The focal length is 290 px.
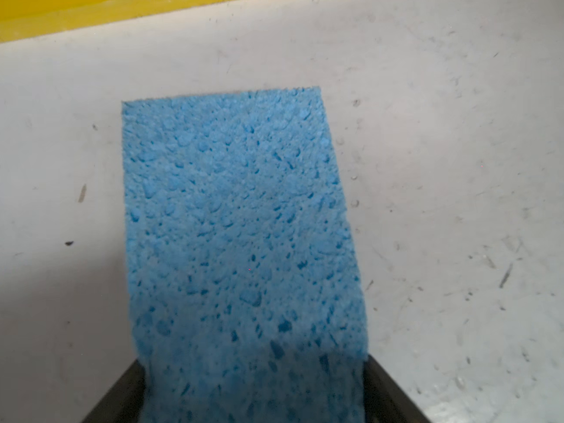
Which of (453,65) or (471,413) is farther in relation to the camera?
(453,65)

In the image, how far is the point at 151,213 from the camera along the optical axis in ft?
0.309

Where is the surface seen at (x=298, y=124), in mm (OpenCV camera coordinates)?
(6, -31, 112)

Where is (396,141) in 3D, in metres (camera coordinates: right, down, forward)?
(0.053, -0.031, 0.144)

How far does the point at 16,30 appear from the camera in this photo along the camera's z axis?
0.449 ft

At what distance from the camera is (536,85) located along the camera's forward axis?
15.6 cm

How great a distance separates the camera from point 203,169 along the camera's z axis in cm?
10.1

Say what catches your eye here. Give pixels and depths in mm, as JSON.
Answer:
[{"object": "light blue sponge", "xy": [239, 235], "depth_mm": 98}]

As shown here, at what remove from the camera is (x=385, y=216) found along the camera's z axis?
136mm

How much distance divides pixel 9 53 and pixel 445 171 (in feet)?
0.749

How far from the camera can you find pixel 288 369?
88 millimetres

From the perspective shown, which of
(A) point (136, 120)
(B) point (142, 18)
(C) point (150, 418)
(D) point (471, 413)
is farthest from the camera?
(B) point (142, 18)

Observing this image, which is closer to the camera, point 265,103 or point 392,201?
point 265,103

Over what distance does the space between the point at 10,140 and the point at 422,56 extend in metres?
0.210

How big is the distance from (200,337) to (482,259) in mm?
120

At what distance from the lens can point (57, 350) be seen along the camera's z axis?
0.113 m

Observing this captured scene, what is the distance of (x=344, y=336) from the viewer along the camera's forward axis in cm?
9.3

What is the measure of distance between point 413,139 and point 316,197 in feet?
0.227
